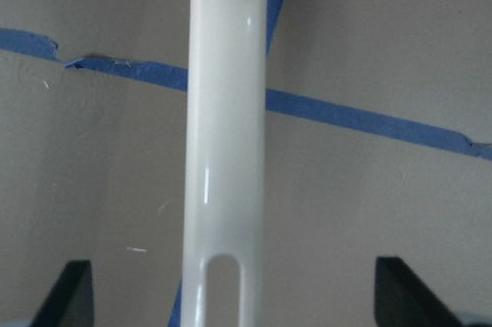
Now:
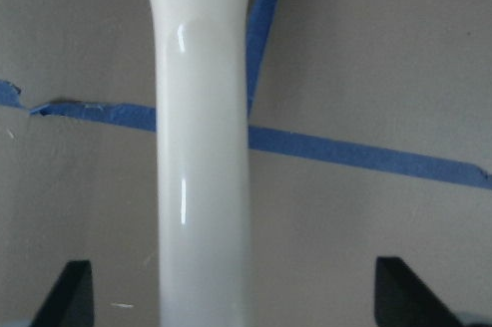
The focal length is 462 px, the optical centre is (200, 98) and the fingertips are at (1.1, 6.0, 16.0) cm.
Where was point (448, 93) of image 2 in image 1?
[439, 65]
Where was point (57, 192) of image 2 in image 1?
[84, 141]
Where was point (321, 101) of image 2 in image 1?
[326, 68]
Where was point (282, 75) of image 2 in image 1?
[292, 43]
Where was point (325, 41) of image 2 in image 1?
[332, 13]
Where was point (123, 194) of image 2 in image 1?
[143, 145]
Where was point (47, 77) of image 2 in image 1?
[82, 34]
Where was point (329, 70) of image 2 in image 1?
[335, 40]
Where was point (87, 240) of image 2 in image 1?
[108, 187]
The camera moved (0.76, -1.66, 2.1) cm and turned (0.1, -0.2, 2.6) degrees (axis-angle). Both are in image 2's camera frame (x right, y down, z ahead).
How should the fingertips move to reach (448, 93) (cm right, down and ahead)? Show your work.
Match in image 1: (439, 65)
Lens distortion: small
Without the rotation = (439, 65) rotated by (-0.1, 0.2, -2.6) degrees = (439, 55)
Disparity in y = 55 - 93 = -38 px
Pixels from centre = 55 - 98 = -43 px
Depth = (focal length * move down - pixels from centre * move ahead) / disparity = (462 * (-1.66) - (-43) * 2.1) / (-38) = (-766.92 - (-90.3)) / (-38) = -676.62 / (-38) = 17.8 cm
Right of the camera = (x - centre x) * depth / focal length = (448 - 200) * 17.8 / 462 = 9.6 cm
Down from the camera = (y - centre y) * depth / focal length = (93 - 98) * 17.8 / 462 = -0.2 cm
Offset = (right, down, depth) - fingertips = (9.6, -0.2, 17.8) - (1.1, 6.0, 16.0) = (8.5, -6.2, 1.8) cm
Would the fingertips close on that exact spot? no
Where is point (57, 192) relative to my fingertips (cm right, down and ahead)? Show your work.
Match in image 1: (84, 141)
Lens distortion: small
Without the rotation = (84, 141) rotated by (-0.1, 0.2, -2.6) degrees = (88, 147)
Disparity in y = 147 - 192 = -45 px
Pixels from centre = 147 - 98 = 49 px
Depth = (focal length * move down - pixels from centre * move ahead) / disparity = (462 * (-1.66) - 49 * 2.1) / (-45) = (-766.92 - 102.9) / (-45) = -869.82 / (-45) = 19.3 cm
Right of the camera = (x - centre x) * depth / focal length = (57 - 200) * 19.3 / 462 = -6.0 cm
Down from the camera = (y - centre y) * depth / focal length = (192 - 98) * 19.3 / 462 = 3.9 cm
Offset = (right, down, depth) - fingertips = (-6.0, 3.9, 19.3) - (1.1, 6.0, 16.0) = (-7.1, -2.1, 3.3) cm
Would the fingertips close on that exact spot? no
